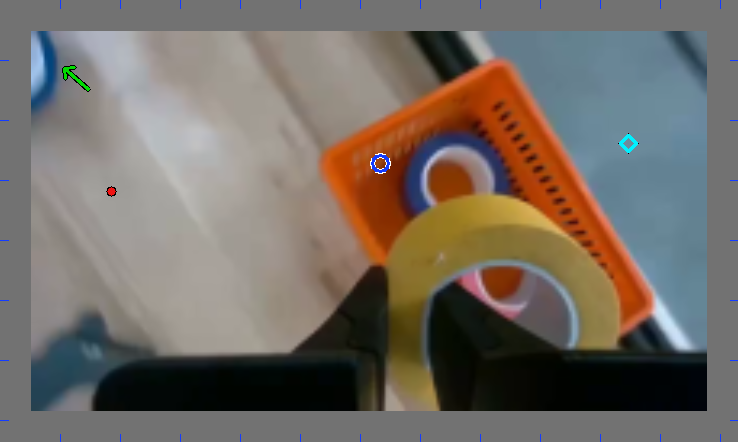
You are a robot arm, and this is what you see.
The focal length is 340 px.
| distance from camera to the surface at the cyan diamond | 59.3 centimetres |
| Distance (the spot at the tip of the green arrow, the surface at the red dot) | 8.1 centimetres |
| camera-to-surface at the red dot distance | 20.4 centimetres |
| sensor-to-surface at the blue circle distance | 21.0 centimetres |
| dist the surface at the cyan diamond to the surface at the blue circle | 58.9 centimetres |
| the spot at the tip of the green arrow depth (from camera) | 20.7 centimetres |
